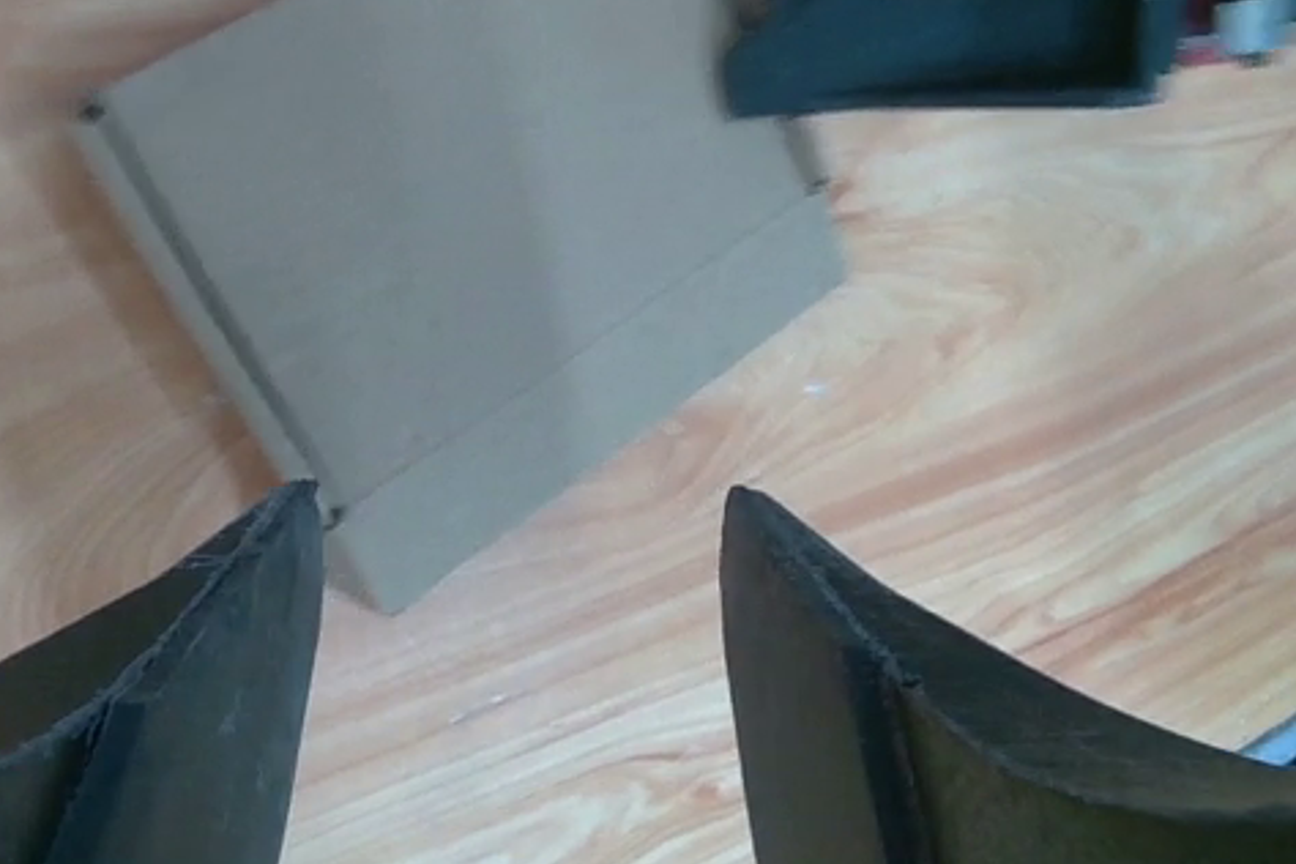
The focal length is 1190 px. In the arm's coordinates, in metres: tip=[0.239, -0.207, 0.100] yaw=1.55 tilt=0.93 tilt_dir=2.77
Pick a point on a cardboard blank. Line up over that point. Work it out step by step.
Cardboard blank: pixel (479, 244)
Where the gripper would land: (357, 450)
Gap right in the image ≈ 0.023 m
Gap up in the image ≈ 0.037 m
Image right, in the arm's axes = (cos(yaw), sin(yaw)) = (cos(1.55), sin(1.55)) = (0.021, 1.000)
Image up, in the arm's axes = (-sin(yaw), cos(yaw)) = (-1.000, 0.021)
Move = gap right · image right + gap up · image up = 0.023 · (0.021, 1.000) + 0.037 · (-1.000, 0.021) = (-0.037, 0.024) m
New position = tip + move = (0.239, -0.207) + (-0.037, 0.024) = (0.202, -0.183) m
Length of the move = √((-0.037)² + 0.024²) = 0.044 m
Lined up to begin with (within 0.02 m)? 0.044 ≥ 0.02, so no
